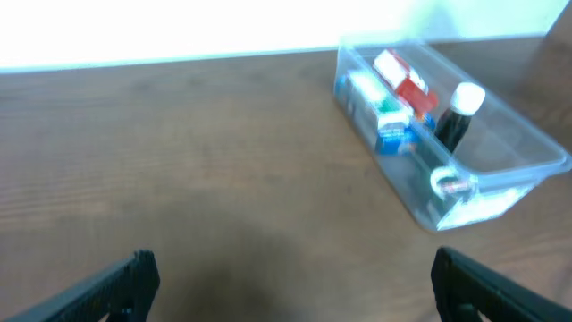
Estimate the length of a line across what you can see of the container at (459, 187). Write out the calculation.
Real size ≈ 30.3 cm
Edge pixels: (337, 65), (514, 203)
Apparent size = √((514 - 337)² + (203 - 65)²) = 224 px
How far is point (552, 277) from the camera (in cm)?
29.0
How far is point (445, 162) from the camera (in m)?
0.259
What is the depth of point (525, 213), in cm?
34.7
